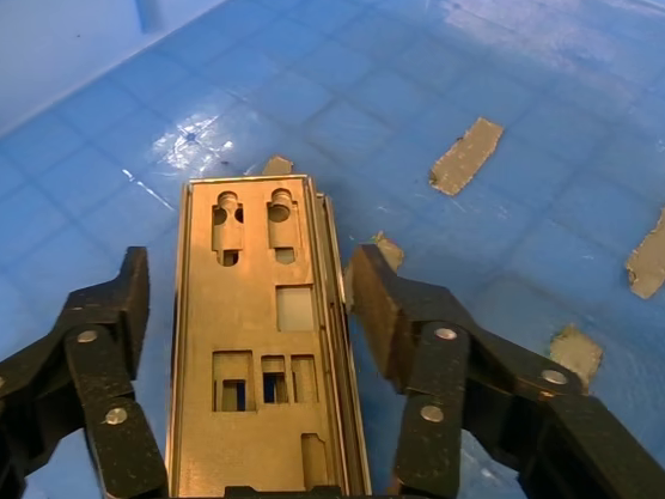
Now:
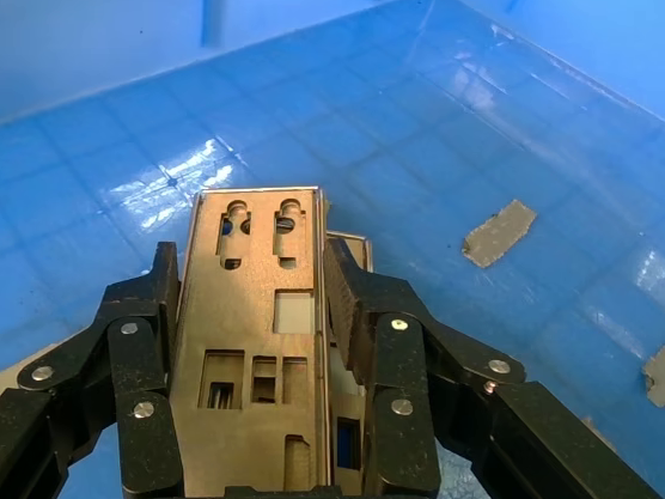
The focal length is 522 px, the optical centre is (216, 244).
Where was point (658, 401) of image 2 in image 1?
[643, 293]
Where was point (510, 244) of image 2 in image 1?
[478, 166]
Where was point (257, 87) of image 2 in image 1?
[206, 62]
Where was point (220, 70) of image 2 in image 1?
[167, 52]
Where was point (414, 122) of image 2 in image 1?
[368, 60]
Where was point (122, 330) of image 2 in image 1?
[79, 339]
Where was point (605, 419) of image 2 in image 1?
[590, 322]
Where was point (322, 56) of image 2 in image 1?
[267, 13]
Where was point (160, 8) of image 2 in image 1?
[90, 8]
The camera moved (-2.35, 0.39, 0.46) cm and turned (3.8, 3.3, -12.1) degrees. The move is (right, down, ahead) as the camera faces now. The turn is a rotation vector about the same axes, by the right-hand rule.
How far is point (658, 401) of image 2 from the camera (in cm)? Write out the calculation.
Same point in image 1: (643, 293)
Lens distortion: small
With the camera's turn undone = (643, 293) rotated by (-3.8, -3.3, 12.1) degrees = (578, 408)
Shift in x = 578 − 658 = -80 px
Pixels from centre = 578 − 216 = 362 px
Depth = (focal length × move right − pixels from centre × move ahead) / shift = (522 × (-2.35) − 362 × 0.46) / (-80) = (-1226.7 − 166.52) / (-80) = -1393.22 / (-80) = 17.4 cm
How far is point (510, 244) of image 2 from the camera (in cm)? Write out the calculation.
Same point in image 1: (478, 166)
Lens distortion: small
With the camera's turn undone = (478, 166) rotated by (-3.8, -3.3, 12.1) degrees = (447, 254)
Shift in x = 447 − 510 = -63 px
Pixels from centre = 447 − 216 = 231 px
Depth = (focal length × move right − pixels from centre × move ahead) / shift = (522 × (-2.35) − 231 × 0.46) / (-63) = (-1226.7 − 106.26) / (-63) = -1332.96 / (-63) = 21.2 cm
